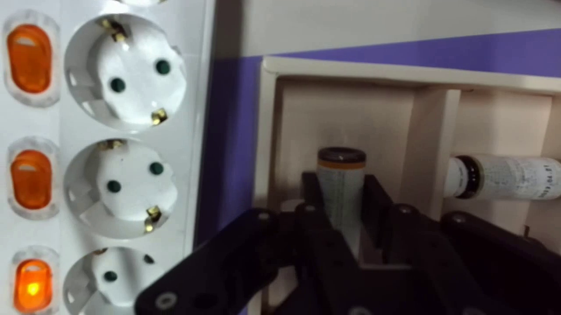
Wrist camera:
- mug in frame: NO
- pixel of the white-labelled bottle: column 342, row 164
